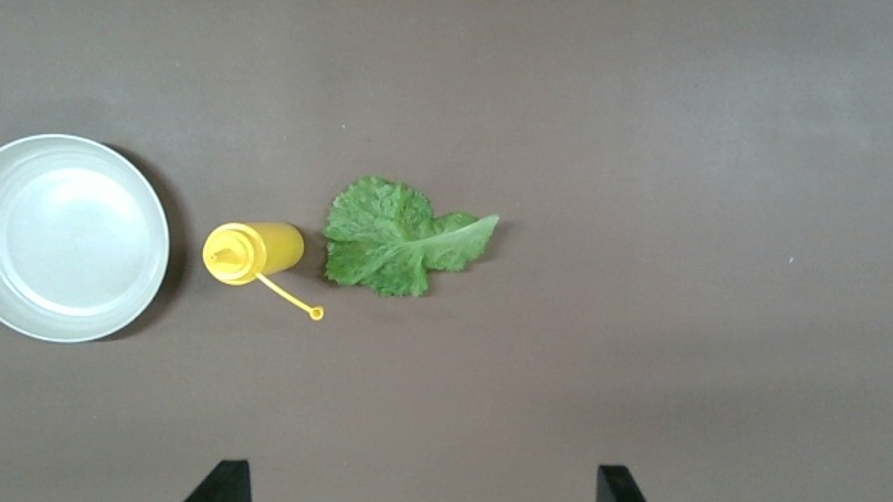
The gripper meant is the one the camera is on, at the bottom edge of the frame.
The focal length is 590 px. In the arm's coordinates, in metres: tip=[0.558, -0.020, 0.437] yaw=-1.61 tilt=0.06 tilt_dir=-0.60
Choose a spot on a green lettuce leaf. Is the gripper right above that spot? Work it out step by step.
Green lettuce leaf: pixel (388, 238)
Where the gripper would land: (438, 295)
Offset right in the picture ≈ -0.047 m
Offset up in the picture ≈ 0.059 m
Picture right, in the arm's axes = (cos(yaw), sin(yaw)) = (cos(-1.61), sin(-1.61)) = (-0.039, -0.999)
Picture up, in the arm's axes = (-sin(yaw), cos(yaw)) = (0.999, -0.039)
Move = offset right · picture right + offset up · picture up = -0.047 · (-0.039, -0.999) + 0.059 · (0.999, -0.039) = (0.061, 0.045) m
Goal = tip + move = (0.558, -0.020) + (0.061, 0.045) = (0.619, 0.025) m
Length of the move = √(0.061² + 0.045²) = 0.076 m
Lined up (within 0.02 m)? 0.076 ≥ 0.02, so no
